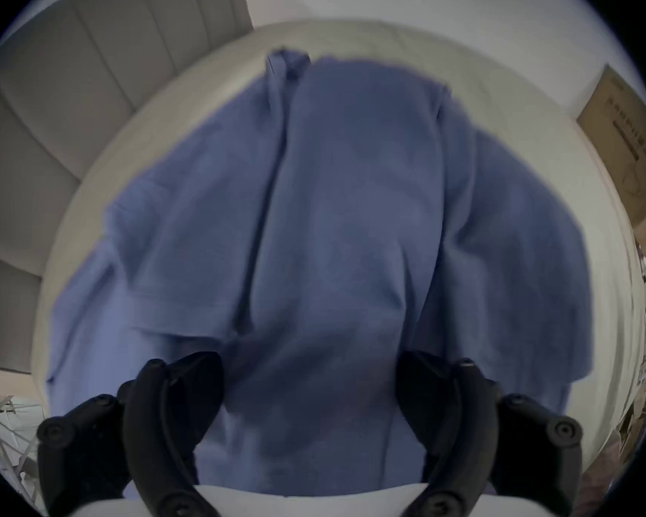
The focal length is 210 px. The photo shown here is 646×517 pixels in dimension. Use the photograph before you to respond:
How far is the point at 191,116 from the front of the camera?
17.6 cm

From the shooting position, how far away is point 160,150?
16.0 centimetres

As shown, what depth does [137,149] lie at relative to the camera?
6.68 inches

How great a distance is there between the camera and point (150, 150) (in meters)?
0.164

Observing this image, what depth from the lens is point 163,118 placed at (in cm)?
18.7

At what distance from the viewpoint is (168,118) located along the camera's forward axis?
184mm

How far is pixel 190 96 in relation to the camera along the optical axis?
0.198 metres
